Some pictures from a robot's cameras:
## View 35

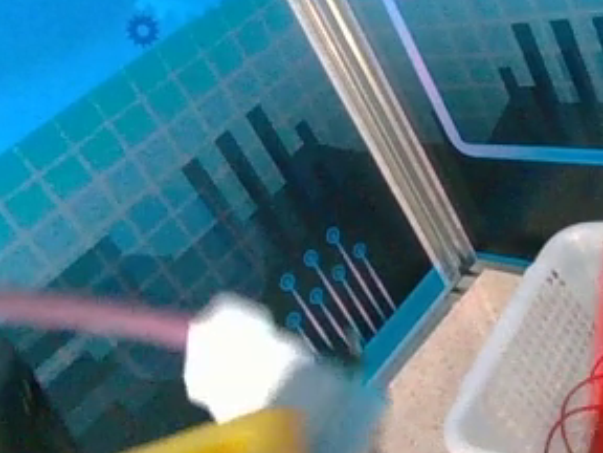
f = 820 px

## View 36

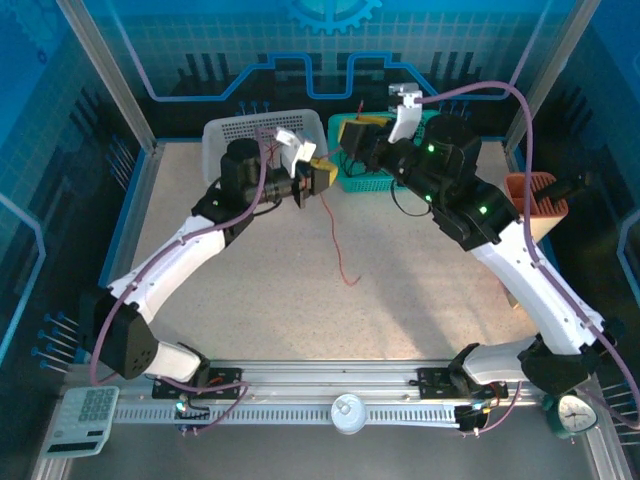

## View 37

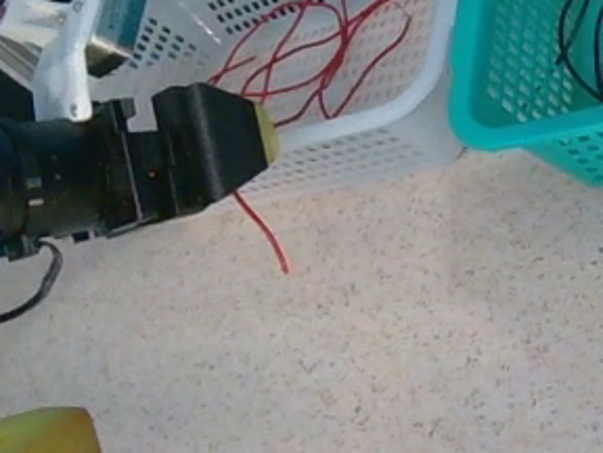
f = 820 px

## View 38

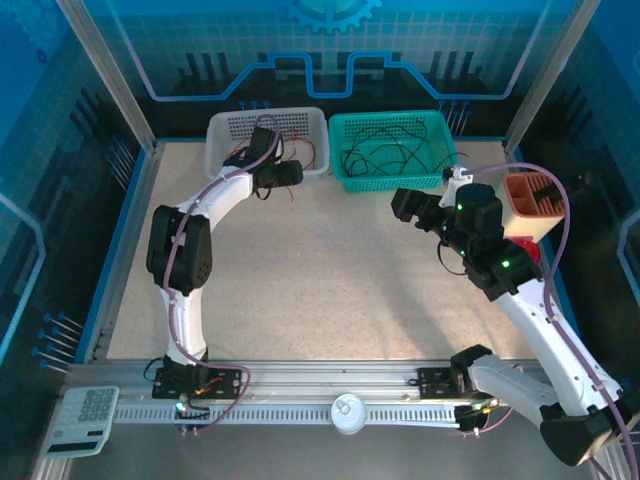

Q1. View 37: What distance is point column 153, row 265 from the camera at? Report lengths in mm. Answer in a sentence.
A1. The image puts point column 153, row 265 at a depth of 688 millimetres.

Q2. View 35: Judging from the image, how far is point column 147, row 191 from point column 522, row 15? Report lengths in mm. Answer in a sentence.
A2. The segment joining point column 147, row 191 and point column 522, row 15 has a length of 374 millimetres.

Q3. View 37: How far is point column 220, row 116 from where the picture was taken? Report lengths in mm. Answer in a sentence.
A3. Point column 220, row 116 appears at a camera distance of 405 millimetres.

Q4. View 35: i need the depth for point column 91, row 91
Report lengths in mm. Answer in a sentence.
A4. The range from the camera to point column 91, row 91 is 738 millimetres.

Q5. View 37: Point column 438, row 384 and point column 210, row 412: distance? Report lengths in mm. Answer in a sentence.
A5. Point column 210, row 412 lies at a distance from point column 438, row 384 of about 170 millimetres.

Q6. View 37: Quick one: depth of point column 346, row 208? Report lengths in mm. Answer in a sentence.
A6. The range from the camera to point column 346, row 208 is 586 millimetres.

